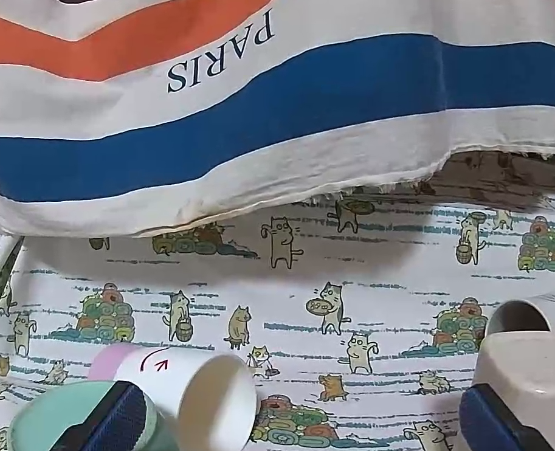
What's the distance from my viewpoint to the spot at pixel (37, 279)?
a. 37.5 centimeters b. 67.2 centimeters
a
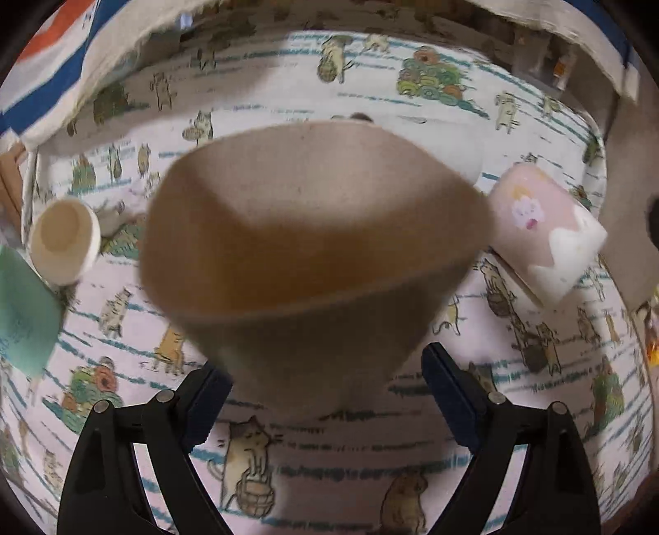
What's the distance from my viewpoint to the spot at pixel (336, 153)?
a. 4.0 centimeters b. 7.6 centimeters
b
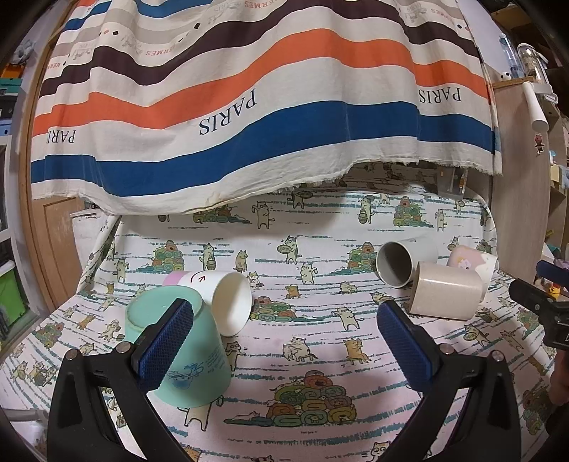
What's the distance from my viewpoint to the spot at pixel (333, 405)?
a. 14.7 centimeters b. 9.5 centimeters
a
